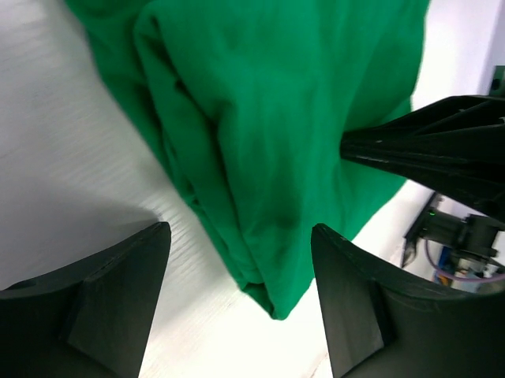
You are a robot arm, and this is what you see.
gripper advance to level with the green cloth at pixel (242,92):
0.6 inches.
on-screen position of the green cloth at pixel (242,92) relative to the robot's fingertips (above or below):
Above.
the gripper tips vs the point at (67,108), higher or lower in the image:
Lower.
